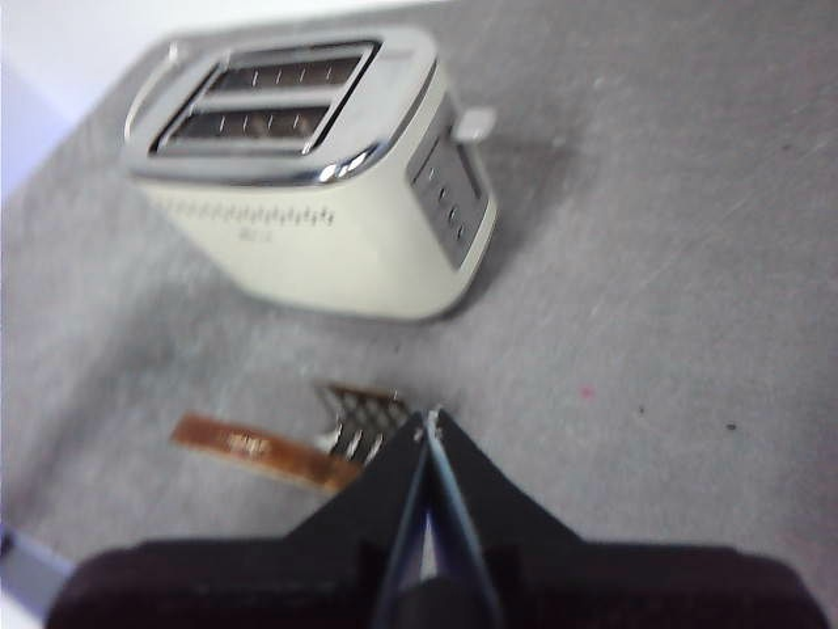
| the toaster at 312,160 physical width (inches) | 10.3 |
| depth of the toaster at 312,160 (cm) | 35.8 |
